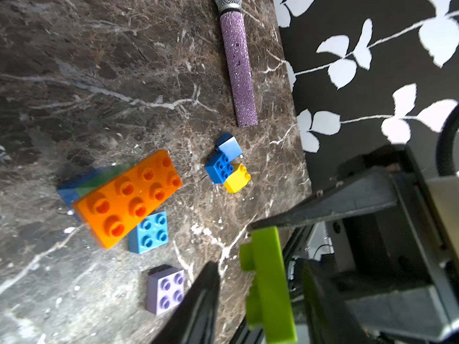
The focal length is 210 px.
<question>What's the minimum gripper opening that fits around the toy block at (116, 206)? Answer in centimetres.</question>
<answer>Around 3.1 cm.</answer>
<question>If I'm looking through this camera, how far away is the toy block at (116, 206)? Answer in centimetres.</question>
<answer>Around 13.2 cm.</answer>
